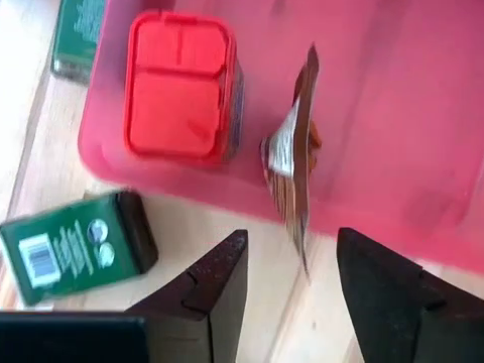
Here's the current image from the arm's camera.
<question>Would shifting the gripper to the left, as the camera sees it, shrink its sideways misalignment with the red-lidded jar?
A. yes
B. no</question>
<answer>A</answer>
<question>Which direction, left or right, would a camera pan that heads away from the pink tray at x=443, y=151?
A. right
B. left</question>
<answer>B</answer>
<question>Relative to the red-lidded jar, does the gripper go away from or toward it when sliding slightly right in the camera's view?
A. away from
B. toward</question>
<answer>A</answer>
